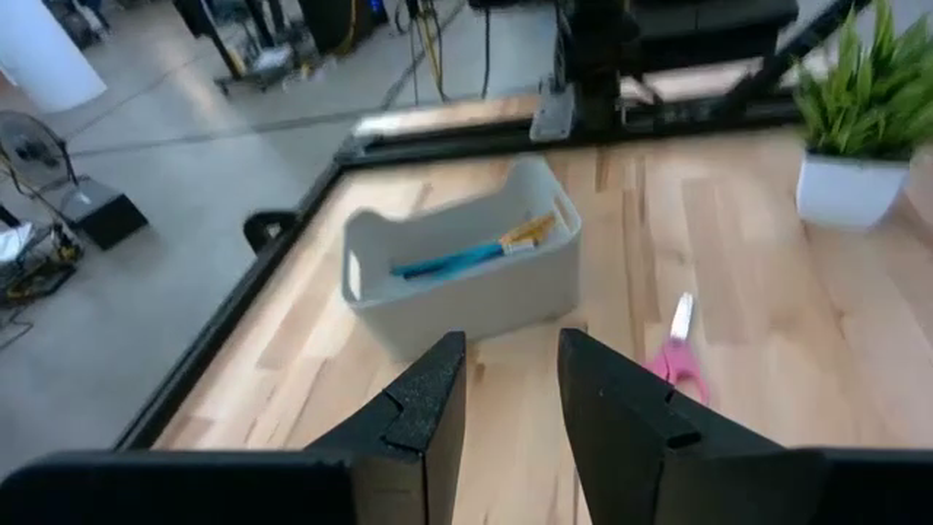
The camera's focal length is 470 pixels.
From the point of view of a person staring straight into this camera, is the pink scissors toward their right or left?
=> left
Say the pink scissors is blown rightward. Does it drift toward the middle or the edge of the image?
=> the edge
